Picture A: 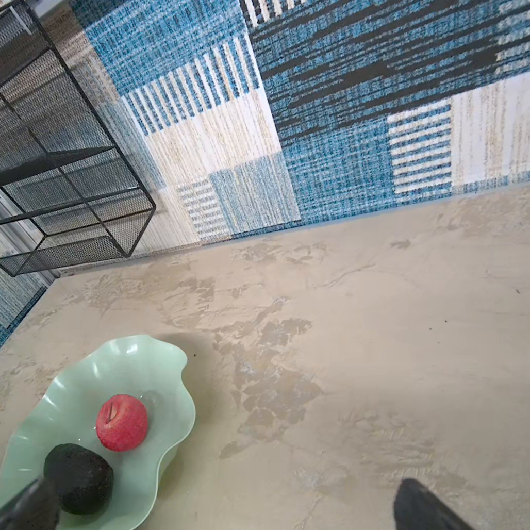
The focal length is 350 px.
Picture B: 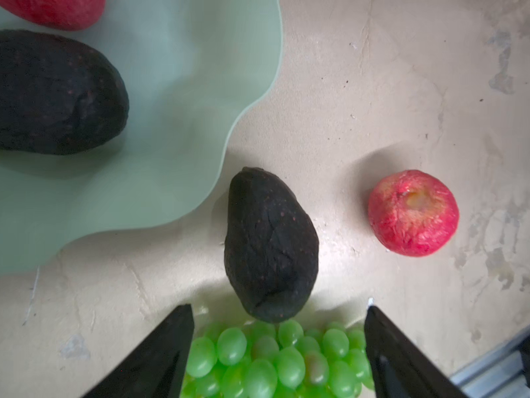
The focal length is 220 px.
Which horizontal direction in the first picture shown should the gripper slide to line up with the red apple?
left

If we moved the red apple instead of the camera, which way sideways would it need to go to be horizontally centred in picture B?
left

